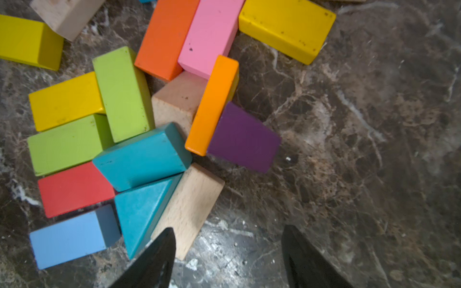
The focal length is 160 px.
To be in line with the bare-wood brick at <189, 207>, the fingertips should slide 1.2 in to the left.
The Euclidean distance from the gripper fingertips to the outlying purple block at <244, 138> is 2.1 in.
Counting only the direction the gripper points, the bare-wood brick at <189, 207> is ahead of the jaw tips by 0.9 in.
Looking down the gripper's axis, the fingertips are behind the teal wedge at <140, 212> by 0.5 in.
The lateral and vertical move bringing the gripper in line with the teal wedge at <140, 212> is 2.3 in to the left and 0.1 in up.
